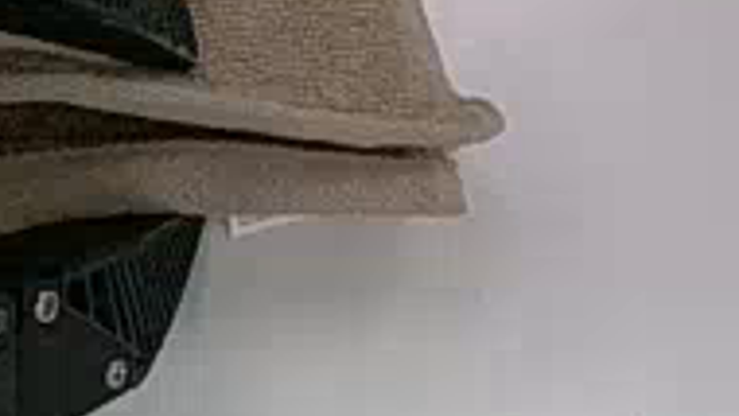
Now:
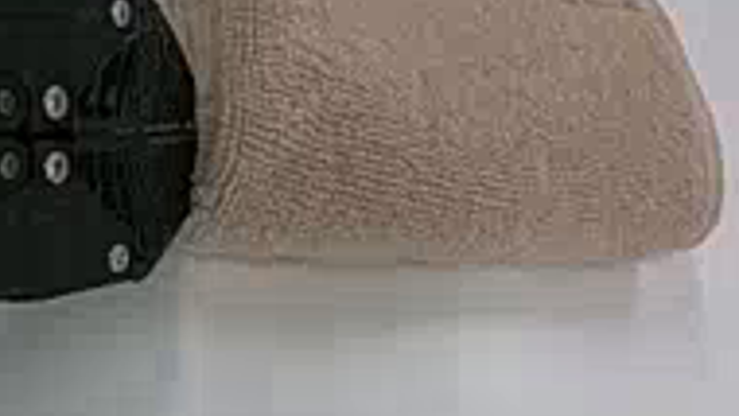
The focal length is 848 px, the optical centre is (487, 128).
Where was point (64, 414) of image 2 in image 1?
out of view
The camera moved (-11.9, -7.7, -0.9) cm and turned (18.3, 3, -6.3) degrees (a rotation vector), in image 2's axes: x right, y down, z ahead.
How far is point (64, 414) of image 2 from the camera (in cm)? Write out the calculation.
In image 1: out of view, so can't triangulate
Depth by eye ≈ 17.5 cm
